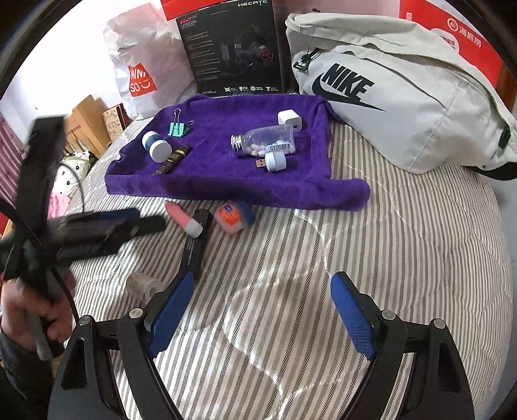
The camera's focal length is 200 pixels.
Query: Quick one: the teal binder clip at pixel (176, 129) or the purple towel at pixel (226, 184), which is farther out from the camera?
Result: teal binder clip
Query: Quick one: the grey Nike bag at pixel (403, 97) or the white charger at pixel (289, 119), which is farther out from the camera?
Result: white charger
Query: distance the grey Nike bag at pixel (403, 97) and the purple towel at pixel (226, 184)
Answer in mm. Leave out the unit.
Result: 230
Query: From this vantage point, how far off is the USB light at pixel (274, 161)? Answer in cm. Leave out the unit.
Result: 22.4
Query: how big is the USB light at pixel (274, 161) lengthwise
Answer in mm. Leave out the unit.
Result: 37
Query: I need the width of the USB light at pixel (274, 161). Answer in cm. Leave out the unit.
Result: 2.4
